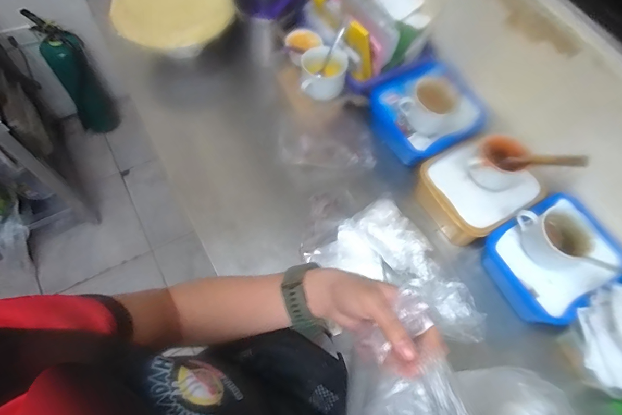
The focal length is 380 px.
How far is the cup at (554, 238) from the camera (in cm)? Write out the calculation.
Edge pixels: (519, 237), (591, 237)
True size ≈ 11.5 cm
Size in pixels = 591 − 519 = 72 px
Distance from the camera = focal length × true size / size in pixels = 380 × 11.5 / 72 = 60.7 cm
